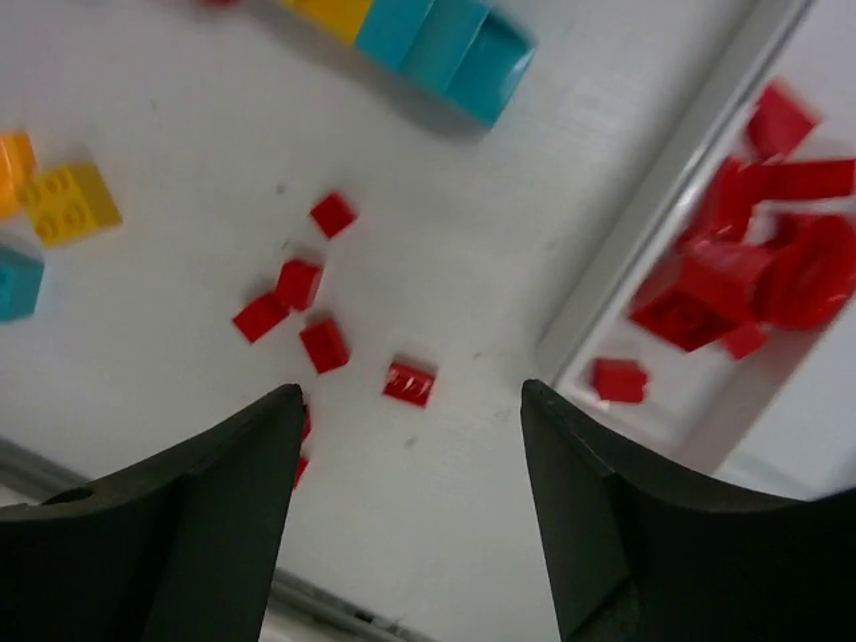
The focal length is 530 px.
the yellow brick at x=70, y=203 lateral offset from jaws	Left by 16.1 cm.
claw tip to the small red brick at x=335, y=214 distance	12.0 cm.
